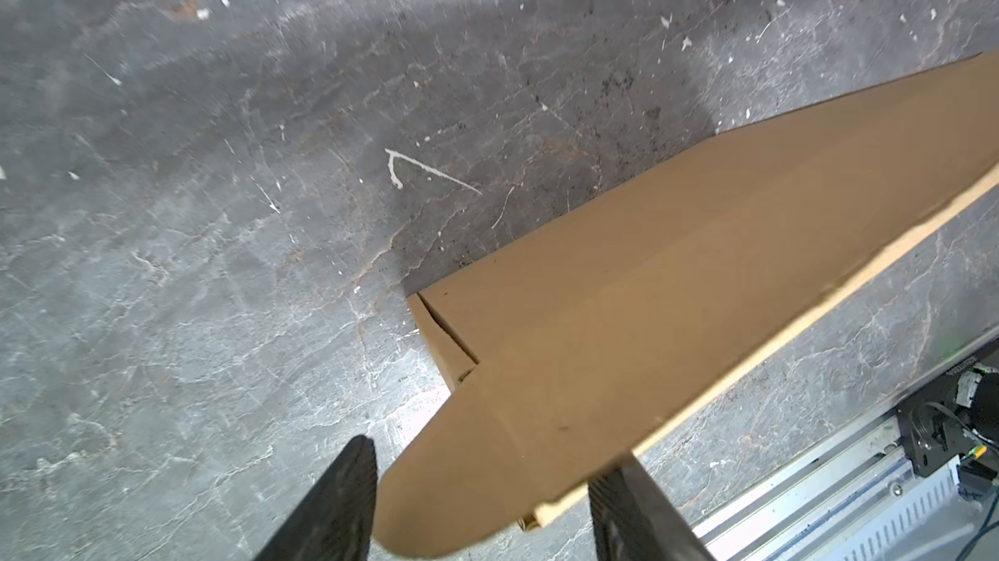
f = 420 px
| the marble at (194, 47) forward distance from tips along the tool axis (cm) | 20.0 |
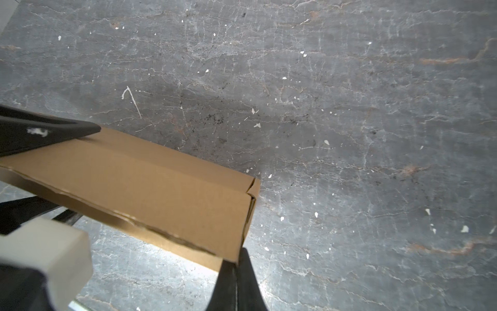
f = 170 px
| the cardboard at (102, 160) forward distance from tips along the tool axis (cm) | 4.7 |
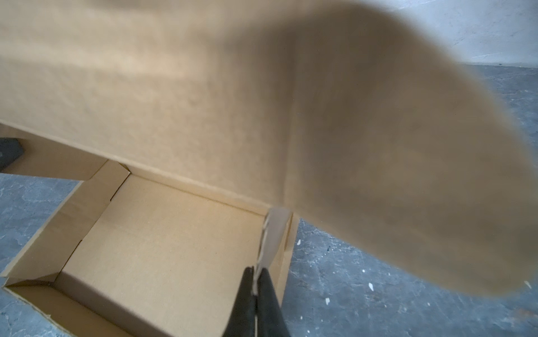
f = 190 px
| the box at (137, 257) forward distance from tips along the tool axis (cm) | 10.7 |
